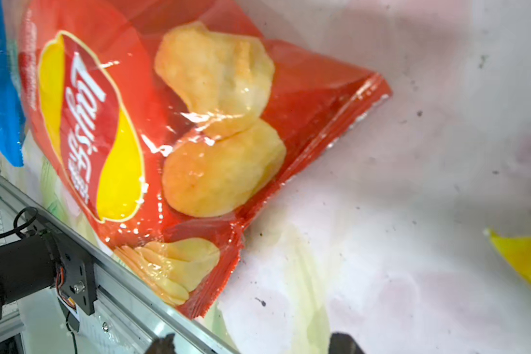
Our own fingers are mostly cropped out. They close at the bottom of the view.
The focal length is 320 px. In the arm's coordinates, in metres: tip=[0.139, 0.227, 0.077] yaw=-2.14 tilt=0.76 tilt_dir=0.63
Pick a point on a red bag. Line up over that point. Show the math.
Red bag: pixel (139, 111)
Spot straight below the gripper: (350, 266)
Gap right in the image ≈ -0.053 m
Gap up in the image ≈ 0.064 m
Image right, in the arm's axes = (cos(yaw), sin(yaw)) = (cos(-2.14), sin(-2.14)) = (-0.539, -0.842)
Image up, in the arm's axes = (-sin(yaw), cos(yaw)) = (0.842, -0.539)
Move = gap right × image right + gap up × image up = -0.053 × (-0.539, -0.842) + 0.064 × (0.842, -0.539) = (0.082, 0.010) m
New position = tip + move = (0.139, 0.227) + (0.082, 0.010) = (0.221, 0.237) m
Distance to move = √(0.082² + 0.010²) = 0.083 m
Lined up before moving (within 0.02 m)? 0.083 ≥ 0.02, so no
